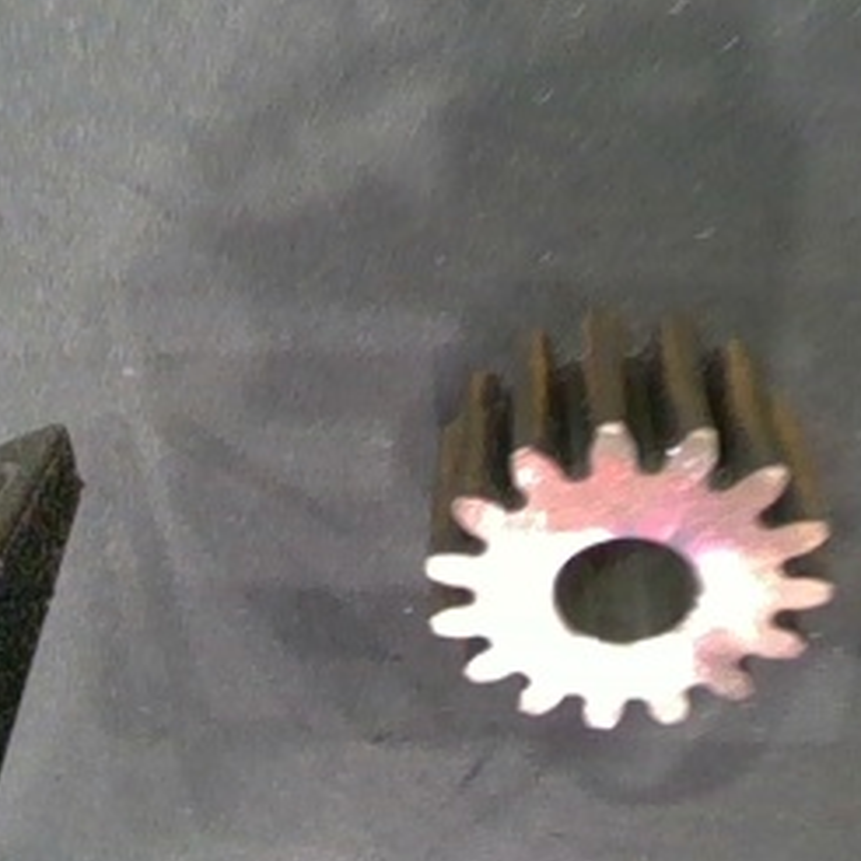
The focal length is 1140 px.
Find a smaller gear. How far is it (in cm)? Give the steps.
Location: (673, 603)
Endpoints: (614, 319), (636, 699)
Size in the image = √((636 − 614)² + (699 − 319)²) = 381 px
Physical size ≈ 4.2 cm
Distance = focal length × physical size ÷ size in the image = 1140 × 4.2 ÷ 381 = 12.6 cm
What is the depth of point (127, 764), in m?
0.18
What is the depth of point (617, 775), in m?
0.17
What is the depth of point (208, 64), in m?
0.11
